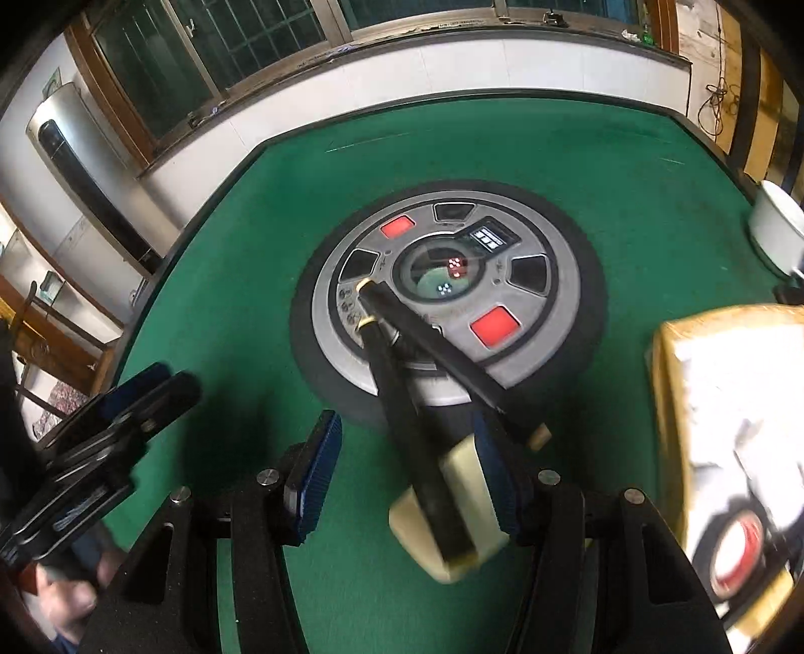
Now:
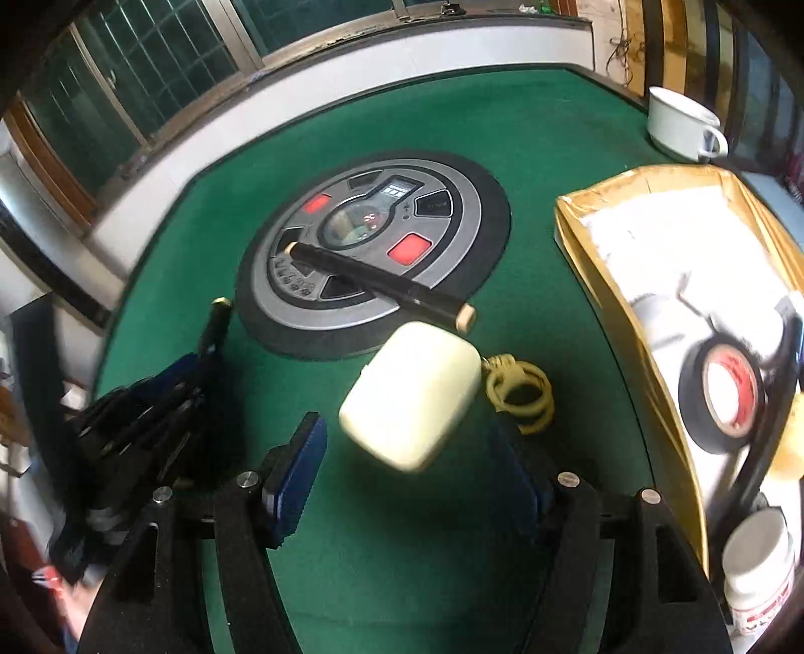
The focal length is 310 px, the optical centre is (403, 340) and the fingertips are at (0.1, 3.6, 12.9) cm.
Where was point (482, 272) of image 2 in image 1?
[565, 379]
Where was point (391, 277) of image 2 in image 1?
[474, 367]
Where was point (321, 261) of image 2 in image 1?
[394, 314]
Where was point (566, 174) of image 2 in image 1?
[664, 266]
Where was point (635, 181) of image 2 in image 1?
[738, 315]
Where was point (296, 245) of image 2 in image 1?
[368, 284]
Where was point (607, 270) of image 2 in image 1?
[685, 425]
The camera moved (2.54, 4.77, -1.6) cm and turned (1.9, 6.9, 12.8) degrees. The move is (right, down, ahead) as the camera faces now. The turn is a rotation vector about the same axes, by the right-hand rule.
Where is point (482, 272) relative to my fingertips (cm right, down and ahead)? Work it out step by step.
Same point in image 1: (565, 379)
Lens distortion: noticeable, but triangulation still works here
Corrected for the turn = (565, 379) rotated by (-1.9, -6.9, -12.8) degrees = (526, 356)
Shift in y = 356 - 272 = 84 px
Pixels from centre = 356 - 340 = 16 px
Depth = (focal length * move down - pixels from centre * move ahead) / shift = (310 * 4.77 - 16 * (-1.6)) / 84 = (1478.7 - (-25.6)) / 84 = 1504.3 / 84 = 17.9 cm
Right of the camera ~ 4.8 cm
Down from the camera ~ -4.1 cm
From the fingertips = (right, down, depth) - fingertips = (4.8, -4.1, 17.9) - (0.1, 3.6, 12.9) = (4.7, -7.7, 5.0) cm
Between the fingers? no
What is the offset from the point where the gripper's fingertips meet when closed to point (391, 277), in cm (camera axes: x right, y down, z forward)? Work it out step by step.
Same point in image 1: (474, 367)
Lens distortion: small
Corrected for the turn = (474, 367) rotated by (-1.9, -6.9, -12.8) degrees = (441, 365)
Shift in y = 365 - 277 = 88 px
Pixels from centre = 365 - 340 = 25 px
Depth = (focal length * move down - pixels from centre * move ahead) / shift = (310 * 4.77 - 25 * (-1.6)) / 88 = (1478.7 - (-40)) / 88 = 1518.7 / 88 = 17.3 cm
Right of the camera = (x - centre x) * depth / focal length = (391 - 403) * 17.3 / 310 = -0.7 cm
Down from the camera = (y - centre y) * depth / focal length = (277 - 340) * 17.3 / 310 = -3.5 cm
From the fingertips = (right, down, depth) - fingertips = (-0.7, -3.5, 17.3) - (0.1, 3.6, 12.9) = (-0.8, -7.1, 4.4) cm
Between the fingers? no
